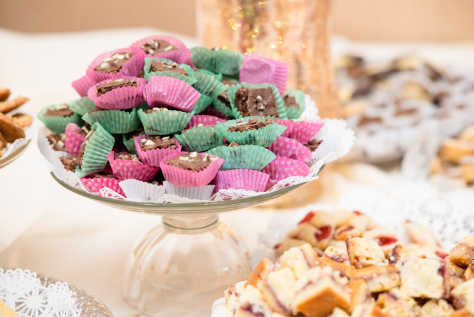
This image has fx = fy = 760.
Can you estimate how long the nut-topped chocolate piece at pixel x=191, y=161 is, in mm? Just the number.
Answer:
37
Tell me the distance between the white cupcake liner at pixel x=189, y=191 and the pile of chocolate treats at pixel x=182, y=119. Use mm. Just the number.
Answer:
62
